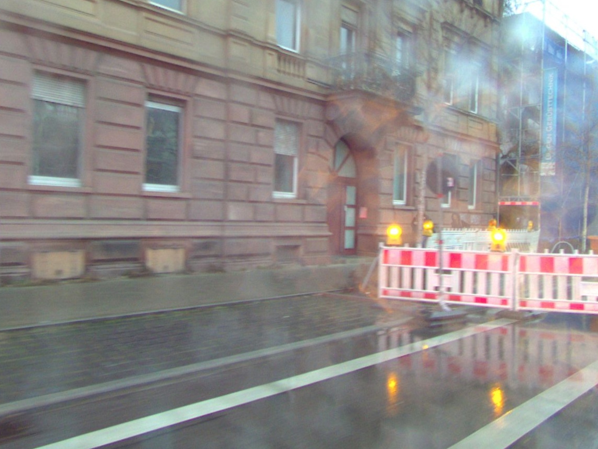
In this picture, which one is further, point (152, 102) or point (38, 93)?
point (152, 102)

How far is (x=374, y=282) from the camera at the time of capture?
10.3m

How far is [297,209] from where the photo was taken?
13.3 meters

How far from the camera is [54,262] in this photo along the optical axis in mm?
8567

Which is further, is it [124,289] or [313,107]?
[313,107]

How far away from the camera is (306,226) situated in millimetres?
13546

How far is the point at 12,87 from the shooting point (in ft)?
26.0

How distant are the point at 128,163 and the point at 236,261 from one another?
3380 millimetres

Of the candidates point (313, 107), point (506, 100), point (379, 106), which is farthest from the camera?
point (506, 100)

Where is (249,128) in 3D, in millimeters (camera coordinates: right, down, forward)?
(-1156, -2132, 11912)

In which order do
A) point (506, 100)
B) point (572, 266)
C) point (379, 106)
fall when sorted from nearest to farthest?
point (572, 266) → point (379, 106) → point (506, 100)

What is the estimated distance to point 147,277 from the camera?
9.52 meters

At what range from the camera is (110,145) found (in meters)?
9.35

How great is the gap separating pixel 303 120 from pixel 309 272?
389 centimetres

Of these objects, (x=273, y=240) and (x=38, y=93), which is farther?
(x=273, y=240)

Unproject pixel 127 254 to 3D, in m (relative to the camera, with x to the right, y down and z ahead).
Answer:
(-3.28, 0.55, 9.60)

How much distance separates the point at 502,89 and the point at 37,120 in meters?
19.2

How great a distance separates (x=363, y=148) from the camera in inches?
636

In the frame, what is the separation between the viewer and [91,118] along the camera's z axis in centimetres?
910

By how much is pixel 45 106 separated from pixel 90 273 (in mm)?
3000

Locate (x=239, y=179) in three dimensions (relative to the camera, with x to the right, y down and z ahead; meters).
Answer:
(-1.36, -1.00, 11.79)

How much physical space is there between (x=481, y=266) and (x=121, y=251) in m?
6.39

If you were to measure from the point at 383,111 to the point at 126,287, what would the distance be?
857 centimetres
